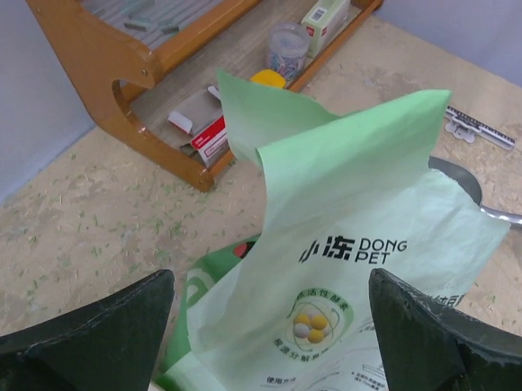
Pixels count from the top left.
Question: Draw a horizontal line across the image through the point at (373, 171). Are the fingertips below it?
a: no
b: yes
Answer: b

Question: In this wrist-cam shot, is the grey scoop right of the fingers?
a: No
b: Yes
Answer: b

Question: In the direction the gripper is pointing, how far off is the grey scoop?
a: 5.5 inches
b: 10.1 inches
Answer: b

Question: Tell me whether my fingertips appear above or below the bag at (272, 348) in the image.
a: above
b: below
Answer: a

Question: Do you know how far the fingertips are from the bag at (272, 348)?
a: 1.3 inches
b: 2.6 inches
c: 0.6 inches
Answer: b

